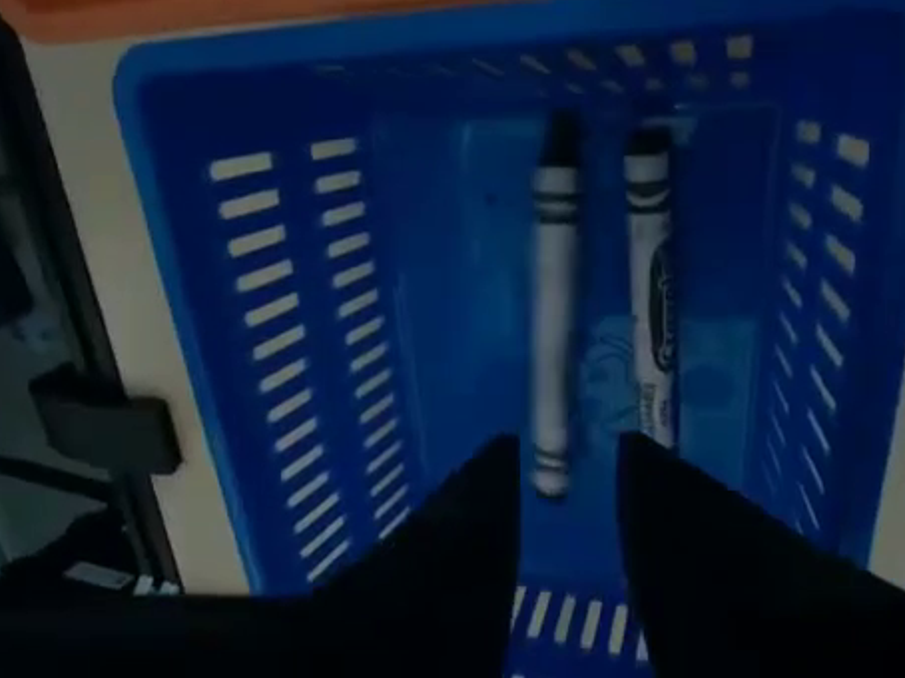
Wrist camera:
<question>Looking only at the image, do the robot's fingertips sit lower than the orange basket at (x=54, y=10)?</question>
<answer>yes</answer>
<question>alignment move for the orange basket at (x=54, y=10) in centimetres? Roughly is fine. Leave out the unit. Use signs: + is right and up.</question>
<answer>(-8, +7)</answer>
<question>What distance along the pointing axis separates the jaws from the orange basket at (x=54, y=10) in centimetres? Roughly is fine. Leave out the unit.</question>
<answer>1</answer>
